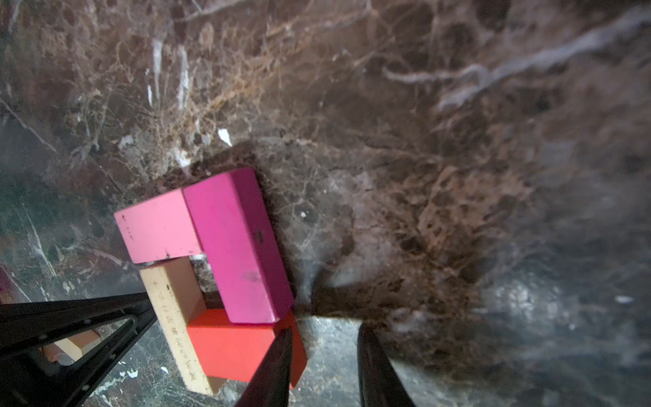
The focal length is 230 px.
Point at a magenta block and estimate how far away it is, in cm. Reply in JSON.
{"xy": [224, 201], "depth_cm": 8.9}
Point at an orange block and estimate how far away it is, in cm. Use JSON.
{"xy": [231, 346], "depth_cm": 10.9}
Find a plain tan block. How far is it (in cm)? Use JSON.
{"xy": [168, 278], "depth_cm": 11.9}
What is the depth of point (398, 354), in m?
0.091
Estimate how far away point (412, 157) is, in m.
0.073
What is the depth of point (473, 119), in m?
0.064
